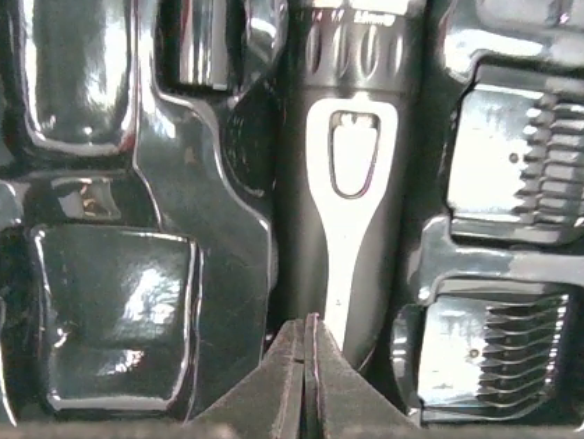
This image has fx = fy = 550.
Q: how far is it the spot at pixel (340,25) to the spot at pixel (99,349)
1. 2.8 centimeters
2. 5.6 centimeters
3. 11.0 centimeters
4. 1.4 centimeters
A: 3. 11.0 centimeters
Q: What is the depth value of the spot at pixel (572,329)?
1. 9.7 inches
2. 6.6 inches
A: 2. 6.6 inches
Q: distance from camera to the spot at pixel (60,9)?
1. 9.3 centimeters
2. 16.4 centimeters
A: 2. 16.4 centimeters
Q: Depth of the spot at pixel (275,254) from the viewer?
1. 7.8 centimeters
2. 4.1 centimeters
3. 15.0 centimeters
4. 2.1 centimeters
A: 3. 15.0 centimeters
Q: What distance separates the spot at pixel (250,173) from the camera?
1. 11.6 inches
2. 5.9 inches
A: 2. 5.9 inches
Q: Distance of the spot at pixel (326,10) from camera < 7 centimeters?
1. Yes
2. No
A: 2. No
